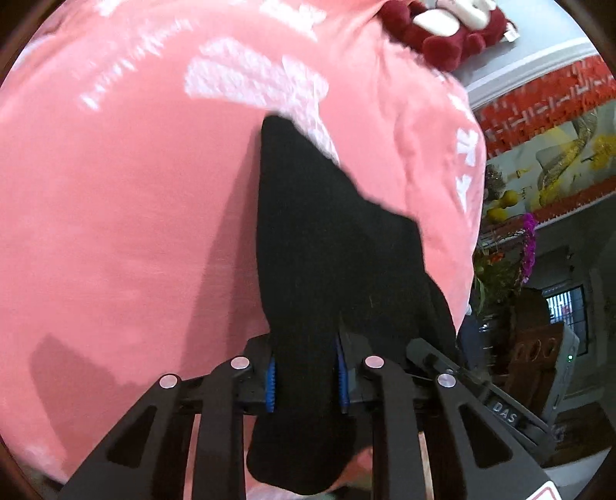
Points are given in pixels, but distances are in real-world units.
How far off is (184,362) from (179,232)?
93 millimetres

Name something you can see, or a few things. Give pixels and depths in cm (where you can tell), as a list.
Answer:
- pink plush blanket (127,200): 13.3 cm
- small black knit garment (330,246)

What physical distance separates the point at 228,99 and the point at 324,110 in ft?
0.625

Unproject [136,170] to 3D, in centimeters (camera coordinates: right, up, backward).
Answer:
(-13.1, 6.7, -14.0)

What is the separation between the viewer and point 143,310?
0.128 meters

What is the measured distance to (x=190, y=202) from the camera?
0.539 feet

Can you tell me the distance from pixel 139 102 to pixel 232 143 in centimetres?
10.9

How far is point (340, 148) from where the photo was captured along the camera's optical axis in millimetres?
342

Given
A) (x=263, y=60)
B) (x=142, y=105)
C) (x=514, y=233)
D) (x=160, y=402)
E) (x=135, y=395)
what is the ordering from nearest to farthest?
(x=160, y=402) < (x=135, y=395) < (x=142, y=105) < (x=263, y=60) < (x=514, y=233)

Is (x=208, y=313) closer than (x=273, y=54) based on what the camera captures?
Yes

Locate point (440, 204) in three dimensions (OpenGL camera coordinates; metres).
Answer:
(0.323, 0.134, -0.518)

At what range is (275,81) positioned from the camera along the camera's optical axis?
27.9 centimetres

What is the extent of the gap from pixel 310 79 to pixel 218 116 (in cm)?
24.1

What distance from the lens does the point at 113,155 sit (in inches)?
5.05

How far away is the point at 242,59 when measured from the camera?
24.8cm

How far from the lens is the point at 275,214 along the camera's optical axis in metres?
0.152

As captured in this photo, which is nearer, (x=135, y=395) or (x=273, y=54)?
(x=135, y=395)

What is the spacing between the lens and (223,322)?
0.163 meters
